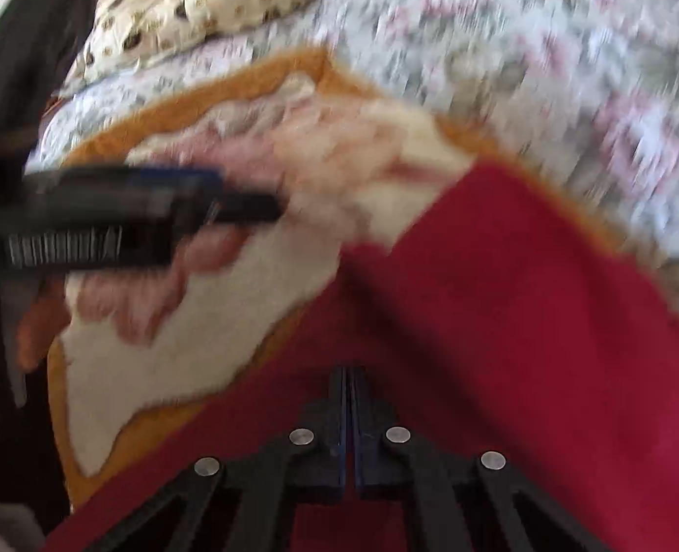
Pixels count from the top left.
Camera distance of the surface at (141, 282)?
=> 17.9 centimetres
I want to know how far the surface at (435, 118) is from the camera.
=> 26.0 centimetres
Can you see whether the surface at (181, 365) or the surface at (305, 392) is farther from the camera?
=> the surface at (181, 365)
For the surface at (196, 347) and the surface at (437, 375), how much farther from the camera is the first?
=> 4.0 centimetres
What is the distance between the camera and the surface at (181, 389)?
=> 13.5 centimetres
